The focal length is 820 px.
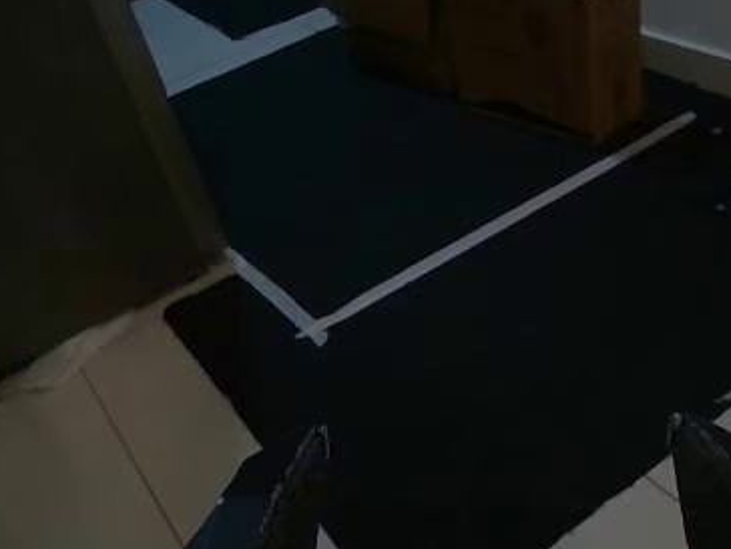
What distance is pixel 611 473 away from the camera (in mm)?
1012

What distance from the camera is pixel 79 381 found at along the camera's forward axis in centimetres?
138.6

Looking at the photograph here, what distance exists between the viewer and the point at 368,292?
4.615 feet

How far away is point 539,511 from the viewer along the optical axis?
0.99 m

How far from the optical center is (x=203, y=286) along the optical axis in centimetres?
152.3

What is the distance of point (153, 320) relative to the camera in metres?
1.47

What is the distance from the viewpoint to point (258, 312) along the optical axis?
1.42 m

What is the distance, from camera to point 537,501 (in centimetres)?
100.4

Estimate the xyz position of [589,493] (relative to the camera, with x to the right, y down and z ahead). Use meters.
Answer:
(0.283, 0.275, 0.995)

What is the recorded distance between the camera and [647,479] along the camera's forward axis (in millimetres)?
992
